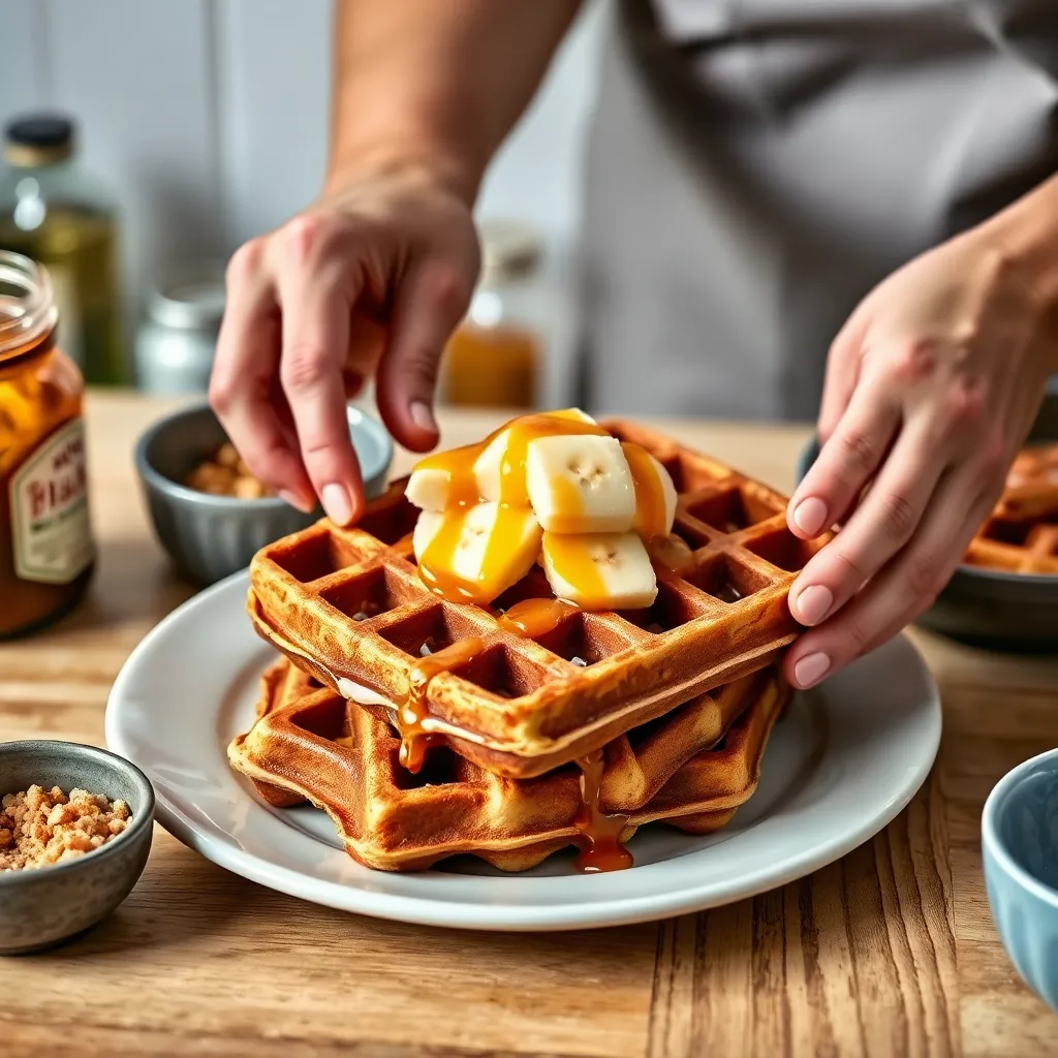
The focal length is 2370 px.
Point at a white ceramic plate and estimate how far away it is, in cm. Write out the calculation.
Pixel: (672, 871)
Edges: (106, 738), (900, 807)
Size in the image = sqrt((900 - 106)**2 + (807 - 738)**2) = 797 px
Actual size ~ 26.0 cm
Depth = focal length * actual size / size in the image = 2370 * 26.0 / 797 = 77.3 cm
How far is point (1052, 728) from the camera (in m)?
0.861
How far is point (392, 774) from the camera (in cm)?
74.2
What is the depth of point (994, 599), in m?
0.871
